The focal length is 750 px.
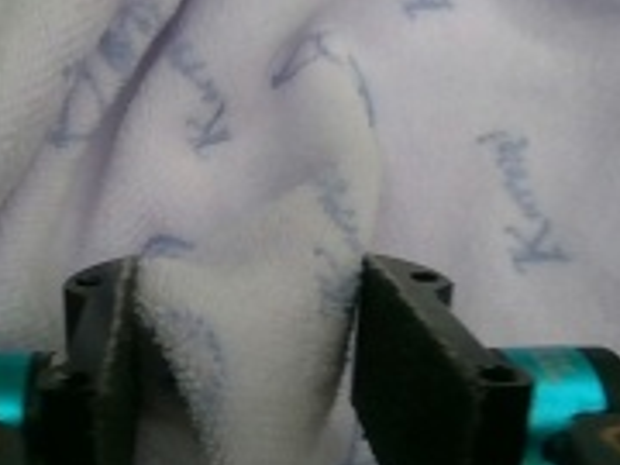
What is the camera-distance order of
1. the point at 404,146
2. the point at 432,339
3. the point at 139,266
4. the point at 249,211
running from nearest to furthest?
the point at 432,339 → the point at 139,266 → the point at 249,211 → the point at 404,146

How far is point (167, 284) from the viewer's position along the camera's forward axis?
0.10m

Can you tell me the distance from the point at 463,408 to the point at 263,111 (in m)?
0.08

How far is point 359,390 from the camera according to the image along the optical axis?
0.10 m

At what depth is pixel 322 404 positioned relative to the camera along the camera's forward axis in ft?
0.34

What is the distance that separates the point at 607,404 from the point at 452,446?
17mm

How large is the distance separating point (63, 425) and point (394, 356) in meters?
0.04

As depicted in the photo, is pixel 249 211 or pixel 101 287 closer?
pixel 101 287

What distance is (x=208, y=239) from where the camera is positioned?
12.6cm

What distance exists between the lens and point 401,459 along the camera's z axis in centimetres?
9.0

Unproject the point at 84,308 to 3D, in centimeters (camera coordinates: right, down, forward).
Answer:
(-2.8, 0.9, 9.0)

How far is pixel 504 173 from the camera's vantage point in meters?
0.15

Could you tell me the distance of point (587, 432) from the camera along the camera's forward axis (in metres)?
0.07

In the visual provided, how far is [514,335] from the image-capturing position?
0.14 meters

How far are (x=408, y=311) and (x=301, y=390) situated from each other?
1.8 cm

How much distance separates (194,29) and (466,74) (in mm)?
57

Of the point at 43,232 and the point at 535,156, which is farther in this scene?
the point at 535,156

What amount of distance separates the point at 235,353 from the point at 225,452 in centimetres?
1.3

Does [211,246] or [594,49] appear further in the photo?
[594,49]

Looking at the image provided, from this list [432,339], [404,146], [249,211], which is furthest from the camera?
[404,146]

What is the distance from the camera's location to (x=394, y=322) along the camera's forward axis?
95mm

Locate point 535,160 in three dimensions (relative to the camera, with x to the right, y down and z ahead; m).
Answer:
(0.042, -0.014, 0.157)

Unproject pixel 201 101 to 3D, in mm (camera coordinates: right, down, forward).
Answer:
(-20, -24, 137)
